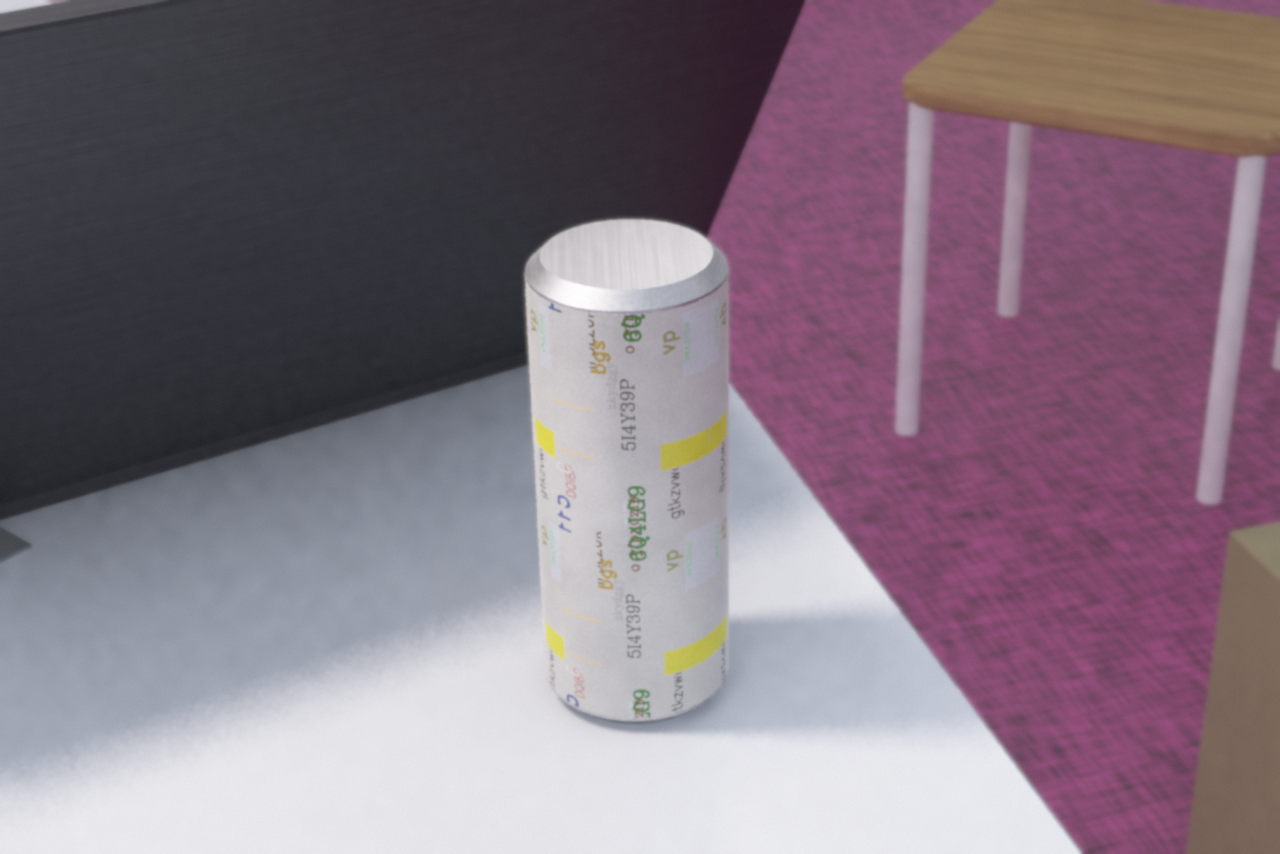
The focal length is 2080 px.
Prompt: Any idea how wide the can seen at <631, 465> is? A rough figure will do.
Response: 5 centimetres

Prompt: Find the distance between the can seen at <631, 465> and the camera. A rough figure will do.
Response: 54 centimetres

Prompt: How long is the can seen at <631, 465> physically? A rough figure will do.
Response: 14 centimetres

